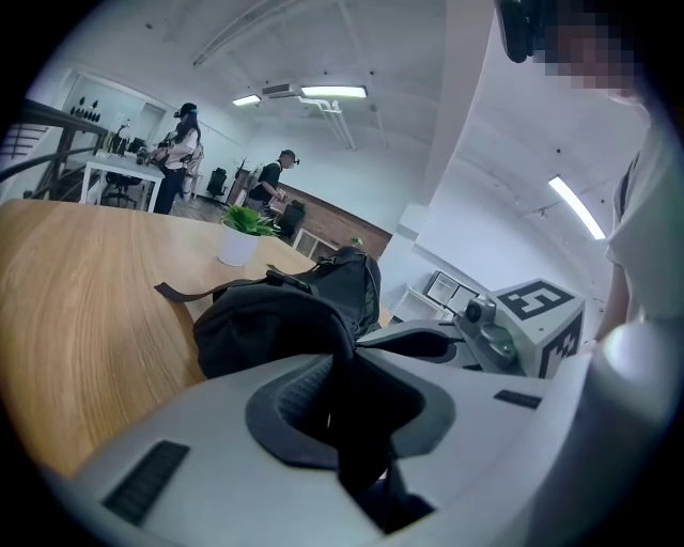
Input: How far does point (x=258, y=340) lie from the point of view of this shot in meters? Leave out the unit.
Output: 0.11
Input: What is the direct line distance between point (x=444, y=282) and point (x=407, y=231) in meters? Leave out the unit.
Output: 1.07
Input: How far back from the lens is point (x=375, y=253) in meters? Leave out the unit.
Output: 3.09
